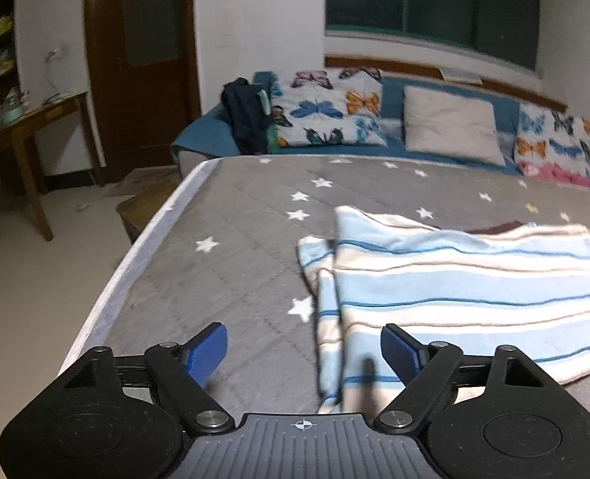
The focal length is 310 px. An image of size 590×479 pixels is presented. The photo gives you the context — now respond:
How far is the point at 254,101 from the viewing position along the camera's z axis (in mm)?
1140

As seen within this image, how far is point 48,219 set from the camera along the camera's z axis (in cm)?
176.8

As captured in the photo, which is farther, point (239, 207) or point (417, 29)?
point (417, 29)

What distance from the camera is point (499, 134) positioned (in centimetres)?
146.1

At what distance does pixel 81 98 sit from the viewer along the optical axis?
1.672 metres

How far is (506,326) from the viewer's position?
196 mm

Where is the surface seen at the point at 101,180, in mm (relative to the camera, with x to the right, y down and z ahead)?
(-1499, -475, 2057)

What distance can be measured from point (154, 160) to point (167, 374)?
249.9cm

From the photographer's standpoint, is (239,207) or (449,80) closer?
(239,207)

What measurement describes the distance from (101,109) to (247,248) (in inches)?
88.94

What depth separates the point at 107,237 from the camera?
1540mm

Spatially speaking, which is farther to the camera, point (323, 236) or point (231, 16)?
point (231, 16)

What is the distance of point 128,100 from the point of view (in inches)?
76.88

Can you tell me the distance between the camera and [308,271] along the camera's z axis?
0.253 metres

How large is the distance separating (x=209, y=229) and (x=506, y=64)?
2702mm

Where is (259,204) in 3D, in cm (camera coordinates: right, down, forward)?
(-4.2, -4.1, 36.9)

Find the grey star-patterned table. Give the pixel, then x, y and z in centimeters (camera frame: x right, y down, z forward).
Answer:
(238,255), at (-5.2, 1.5, 29.0)

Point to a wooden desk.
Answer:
(33,146)

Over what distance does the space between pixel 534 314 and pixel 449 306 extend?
8.8 cm
